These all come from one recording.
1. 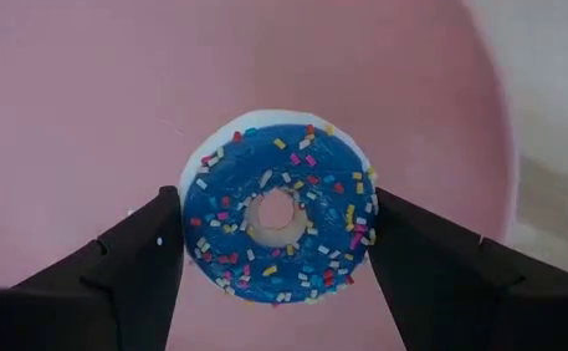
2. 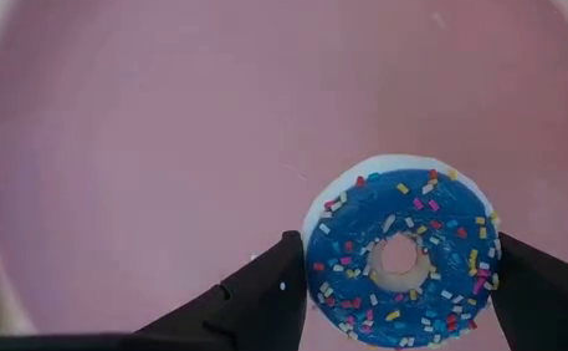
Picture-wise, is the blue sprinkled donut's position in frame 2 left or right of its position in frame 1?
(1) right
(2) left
(1)
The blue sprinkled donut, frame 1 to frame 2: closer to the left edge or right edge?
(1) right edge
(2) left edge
(1)
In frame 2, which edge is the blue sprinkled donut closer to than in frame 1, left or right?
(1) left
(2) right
(2)
